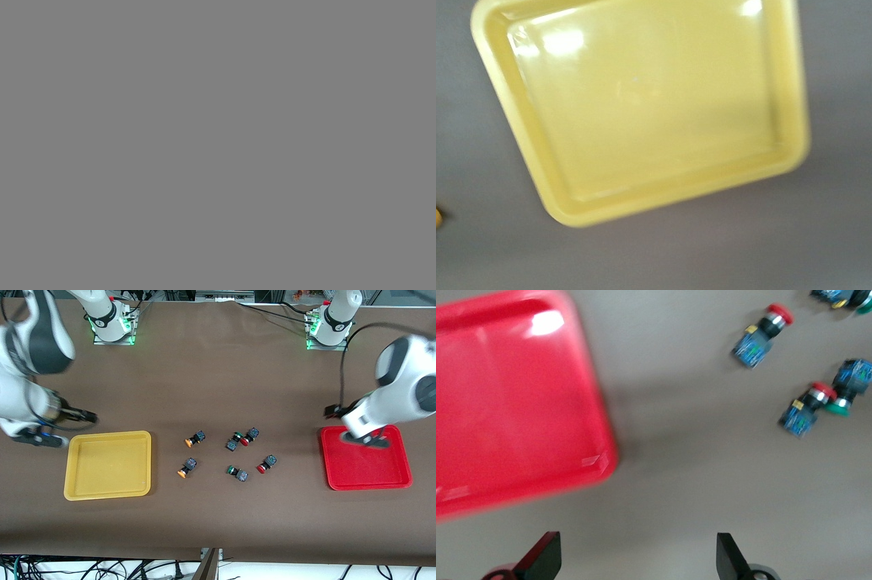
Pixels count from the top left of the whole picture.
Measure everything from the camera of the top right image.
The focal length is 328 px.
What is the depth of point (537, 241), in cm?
44.8
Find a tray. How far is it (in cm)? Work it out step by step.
Position in the image: (647, 98)
Edges: (504, 112), (804, 83)
Size in the image = √((804 - 504)² + (112 - 83)²) = 301 px
Actual size ≈ 35.0 cm
Depth = focal length × actual size / size in the image = 328 × 35.0 / 301 = 38.1 cm
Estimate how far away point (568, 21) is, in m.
0.36
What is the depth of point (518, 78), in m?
0.37
